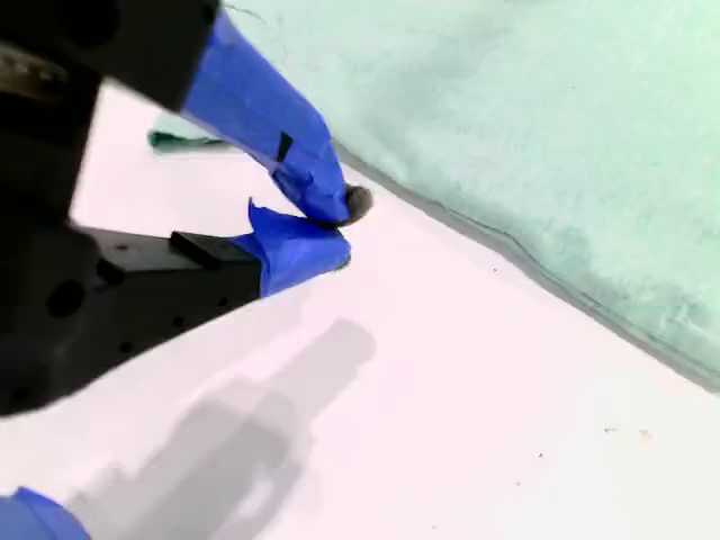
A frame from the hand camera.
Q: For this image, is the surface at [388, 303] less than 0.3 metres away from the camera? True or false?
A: True
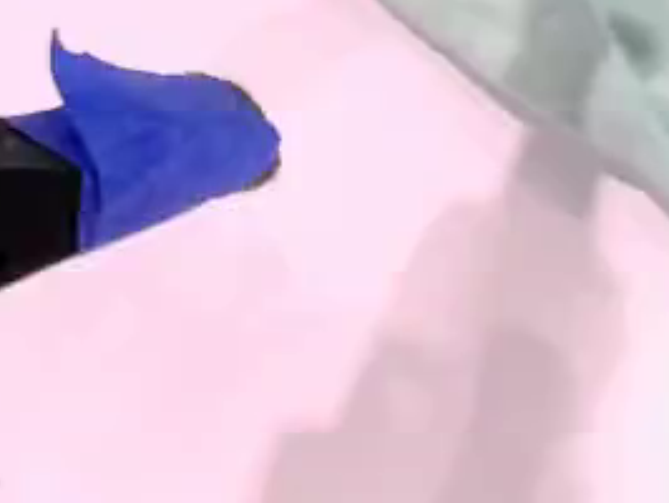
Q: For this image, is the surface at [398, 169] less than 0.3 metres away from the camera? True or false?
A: True
